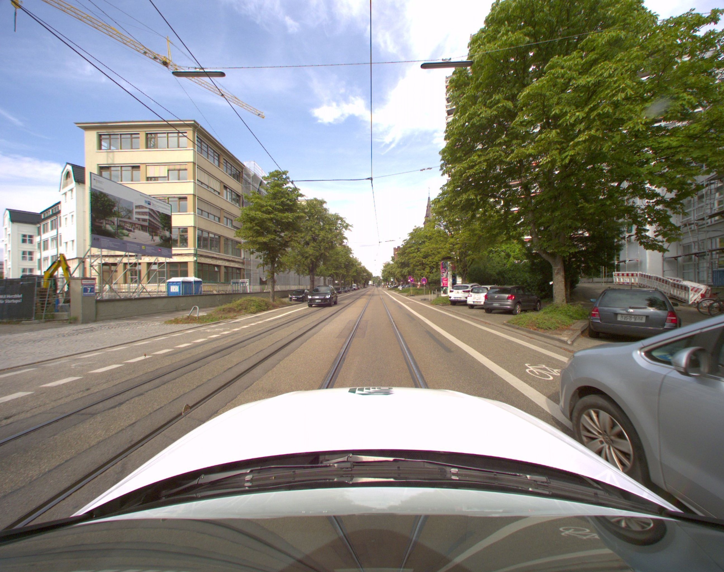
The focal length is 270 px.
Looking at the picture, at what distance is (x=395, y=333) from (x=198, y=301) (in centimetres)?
1683

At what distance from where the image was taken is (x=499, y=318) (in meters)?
12.0

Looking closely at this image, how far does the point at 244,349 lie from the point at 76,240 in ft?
172

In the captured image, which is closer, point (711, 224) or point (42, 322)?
point (42, 322)

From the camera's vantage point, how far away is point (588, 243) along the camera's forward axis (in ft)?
49.7

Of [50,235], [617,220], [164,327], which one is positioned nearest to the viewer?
[164,327]

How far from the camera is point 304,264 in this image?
34.1 m

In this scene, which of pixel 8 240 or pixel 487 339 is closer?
pixel 487 339

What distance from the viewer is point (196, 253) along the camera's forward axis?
32.8 metres

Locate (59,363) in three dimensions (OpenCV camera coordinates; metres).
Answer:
(-6.75, 1.72, 5.95)

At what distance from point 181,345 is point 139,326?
617 centimetres

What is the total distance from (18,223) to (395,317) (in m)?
97.9

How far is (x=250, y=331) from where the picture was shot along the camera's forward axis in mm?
9669

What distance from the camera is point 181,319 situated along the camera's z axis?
13109mm

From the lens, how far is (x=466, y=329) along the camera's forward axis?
9343mm

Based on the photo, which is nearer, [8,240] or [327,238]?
[327,238]

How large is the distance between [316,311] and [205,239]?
112 ft

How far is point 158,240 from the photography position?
16616mm

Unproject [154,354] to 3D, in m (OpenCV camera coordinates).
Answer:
(-4.97, 1.62, 6.34)

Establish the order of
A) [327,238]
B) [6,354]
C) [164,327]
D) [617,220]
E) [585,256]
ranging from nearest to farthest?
[6,354] < [164,327] < [617,220] < [585,256] < [327,238]

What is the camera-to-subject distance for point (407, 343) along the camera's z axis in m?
7.08

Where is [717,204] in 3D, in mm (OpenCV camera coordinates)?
(24729, -5585, 19142)

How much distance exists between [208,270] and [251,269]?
860cm
